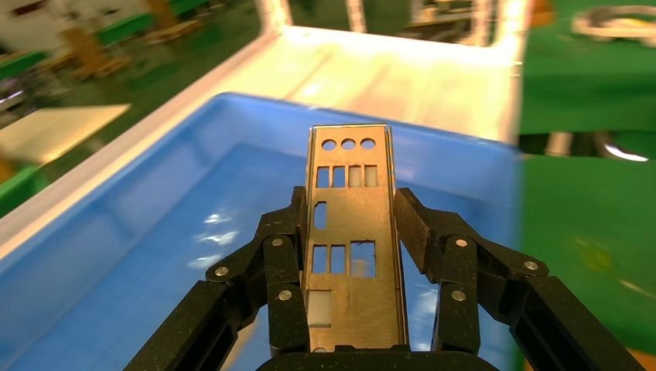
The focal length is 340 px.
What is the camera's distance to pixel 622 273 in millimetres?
537

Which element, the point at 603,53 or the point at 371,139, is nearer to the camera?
the point at 371,139

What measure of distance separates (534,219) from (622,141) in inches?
32.49

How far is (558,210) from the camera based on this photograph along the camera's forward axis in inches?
25.84

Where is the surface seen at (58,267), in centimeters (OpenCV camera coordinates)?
(-25.1, 7.3, 30.9)

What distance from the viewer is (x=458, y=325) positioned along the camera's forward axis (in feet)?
0.280

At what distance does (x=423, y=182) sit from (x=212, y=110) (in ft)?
0.874

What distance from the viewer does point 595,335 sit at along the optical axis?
0.083 metres

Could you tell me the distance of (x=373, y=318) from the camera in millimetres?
141

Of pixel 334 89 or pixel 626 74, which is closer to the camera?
pixel 334 89

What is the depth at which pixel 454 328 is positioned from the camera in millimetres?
85

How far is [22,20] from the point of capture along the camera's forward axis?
2695mm

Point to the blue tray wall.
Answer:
(154, 178)

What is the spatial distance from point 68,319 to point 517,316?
1.262 ft

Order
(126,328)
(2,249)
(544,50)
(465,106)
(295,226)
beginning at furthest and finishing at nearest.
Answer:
1. (544,50)
2. (465,106)
3. (2,249)
4. (126,328)
5. (295,226)

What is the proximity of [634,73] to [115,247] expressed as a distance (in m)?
1.404

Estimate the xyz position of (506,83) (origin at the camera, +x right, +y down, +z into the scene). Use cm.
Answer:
(26.7, -16.1, 50.4)

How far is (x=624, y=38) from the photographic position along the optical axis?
1146 mm

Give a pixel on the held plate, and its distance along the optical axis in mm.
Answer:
(353, 231), 164 mm
